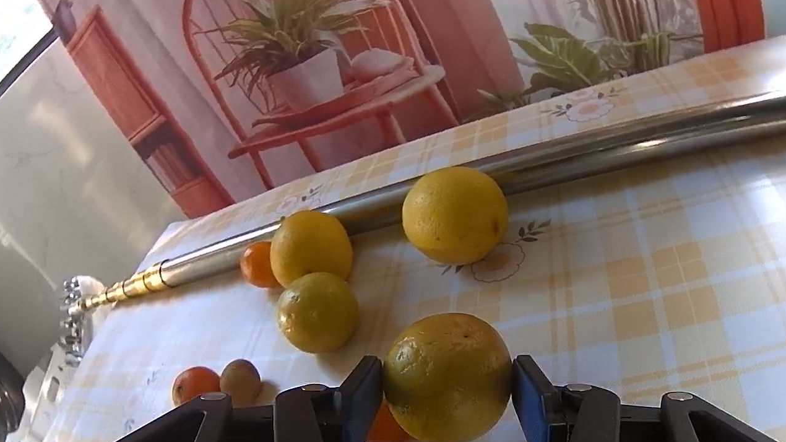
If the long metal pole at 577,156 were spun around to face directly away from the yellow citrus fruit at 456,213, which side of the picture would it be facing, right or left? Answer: right
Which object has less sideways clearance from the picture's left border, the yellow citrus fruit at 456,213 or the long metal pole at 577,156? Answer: the yellow citrus fruit
